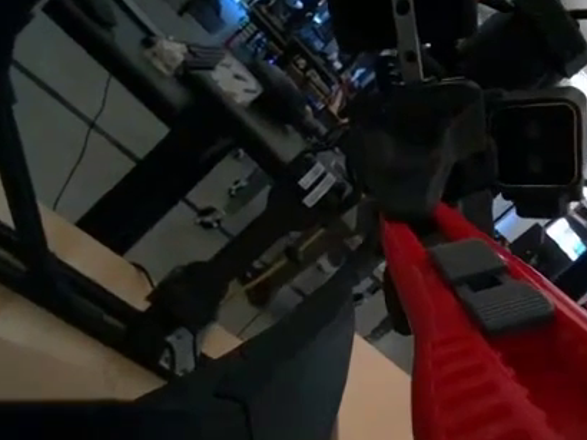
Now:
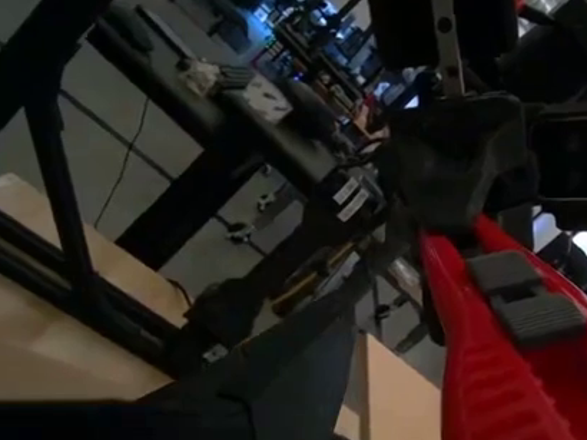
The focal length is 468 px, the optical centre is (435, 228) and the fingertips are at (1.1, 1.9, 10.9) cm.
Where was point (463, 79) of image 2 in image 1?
[421, 64]
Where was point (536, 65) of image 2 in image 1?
[496, 51]
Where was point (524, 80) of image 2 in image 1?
[484, 67]
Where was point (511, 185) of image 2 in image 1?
[471, 172]
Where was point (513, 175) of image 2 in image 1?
[472, 161]
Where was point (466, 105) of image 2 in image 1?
[424, 90]
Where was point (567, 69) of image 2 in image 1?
[527, 56]
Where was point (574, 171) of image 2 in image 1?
[533, 158]
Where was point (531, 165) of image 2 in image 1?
[491, 152]
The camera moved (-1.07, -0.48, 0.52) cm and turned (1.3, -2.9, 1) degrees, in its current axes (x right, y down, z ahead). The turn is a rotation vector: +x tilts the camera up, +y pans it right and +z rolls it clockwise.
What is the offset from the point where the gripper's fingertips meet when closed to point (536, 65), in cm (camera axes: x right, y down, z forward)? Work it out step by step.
Match in image 1: (496, 51)
Lens distortion: small
Corrected for the turn = (496, 51) rotated by (-1.3, 2.9, -1) degrees = (517, 60)
Parallax in x = 517 - 536 = -19 px
Pixels from centre = 517 - 435 = 82 px
Depth = (focal length × move right - pixels from centre × move ahead) / parallax = (468 × (-1.07) - 82 × 0.52) / (-19) = (-500.76 - 42.64) / (-19) = -543.4 / (-19) = 28.6 cm
Right of the camera = (x - centre x) × depth / focal length = (536 - 435) × 28.6 / 468 = 6.2 cm
Down from the camera = (y - centre y) × depth / focal length = (65 - 228) × 28.6 / 468 = -10.0 cm
Offset = (right, down, depth) - fingertips = (6.2, -10.0, 28.6) - (1.1, 1.9, 10.9) = (5.1, -11.9, 17.7) cm
Between the fingers? no
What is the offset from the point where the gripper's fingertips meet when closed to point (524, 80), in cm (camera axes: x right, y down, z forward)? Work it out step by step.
Match in image 1: (484, 67)
Lens distortion: small
Corrected for the turn = (484, 67) rotated by (-1.3, 2.9, -1) degrees = (505, 77)
Parallax in x = 505 - 524 = -19 px
Pixels from centre = 505 - 435 = 70 px
Depth = (focal length × move right - pixels from centre × move ahead) / parallax = (468 × (-1.07) - 70 × 0.52) / (-19) = (-500.76 - 36.4) / (-19) = -537.16 / (-19) = 28.3 cm
Right of the camera = (x - centre x) × depth / focal length = (524 - 435) × 28.3 / 468 = 5.4 cm
Down from the camera = (y - centre y) × depth / focal length = (80 - 228) × 28.3 / 468 = -8.9 cm
Offset = (right, down, depth) - fingertips = (5.4, -8.9, 28.3) - (1.1, 1.9, 10.9) = (4.3, -10.8, 17.4) cm
Between the fingers? no
